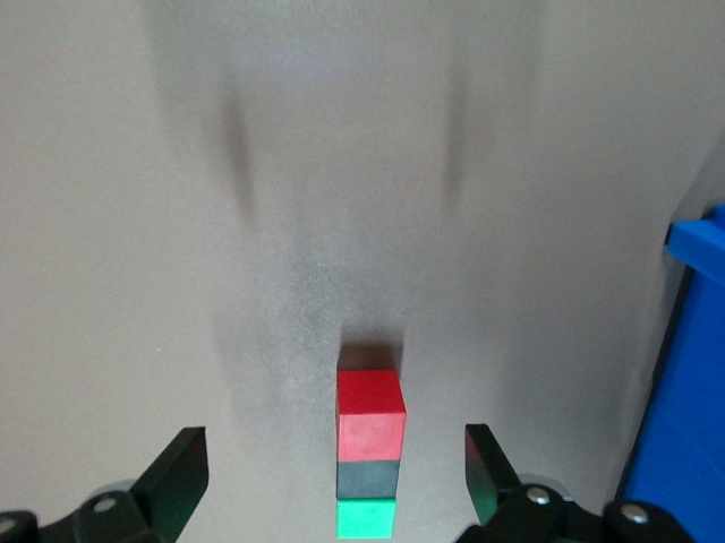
Prompt: Find the left/right offset of the small red cube near (370, 414) relative to the tips of the gripper.
Response: Centering the tool tip on the small red cube near (370, 414) calls for a sideways translation of 1.4 centimetres to the right.

Prompt: What is the separation between the fingertips and the blue plastic bin near (684, 396)?
Response: Measured from the fingertips, the blue plastic bin near (684, 396) is 20.7 centimetres away.

Prompt: I need the approach-axis distance from the fingertips to the small red cube near (370, 414).
Response: The approach depth from the fingertips to the small red cube near (370, 414) is about 5.7 centimetres.

